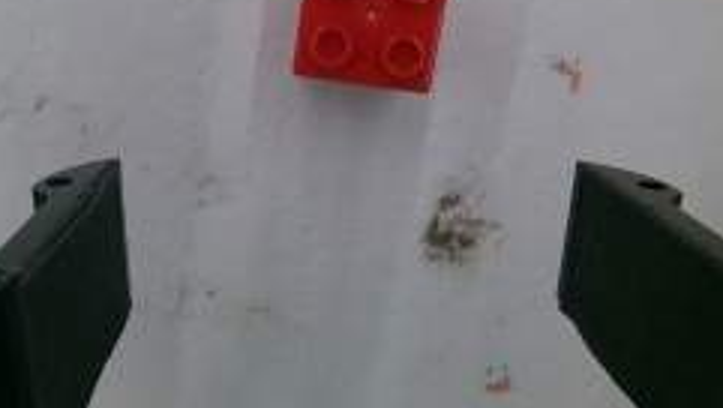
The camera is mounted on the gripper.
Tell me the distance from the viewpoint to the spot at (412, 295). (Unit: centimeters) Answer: 20.3
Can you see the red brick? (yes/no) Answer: yes
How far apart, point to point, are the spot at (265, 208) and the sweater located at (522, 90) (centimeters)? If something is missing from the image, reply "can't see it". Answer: can't see it
